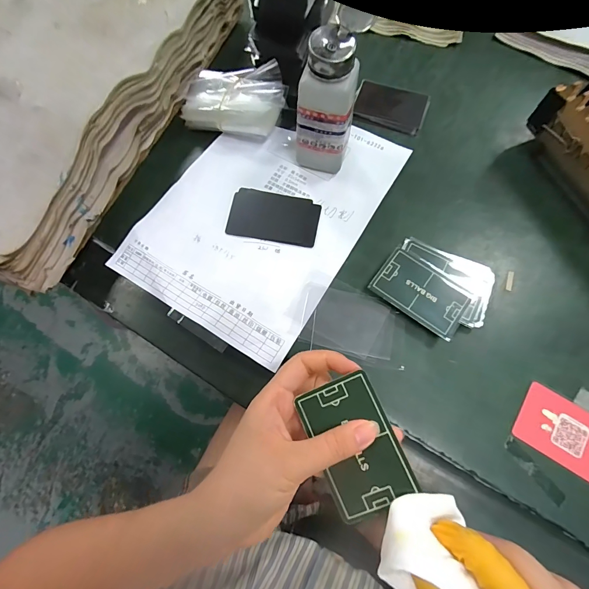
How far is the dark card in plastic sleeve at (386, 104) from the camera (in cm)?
41.9
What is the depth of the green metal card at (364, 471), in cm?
21.9
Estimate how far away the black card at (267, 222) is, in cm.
36.9
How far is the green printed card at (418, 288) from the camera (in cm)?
32.2
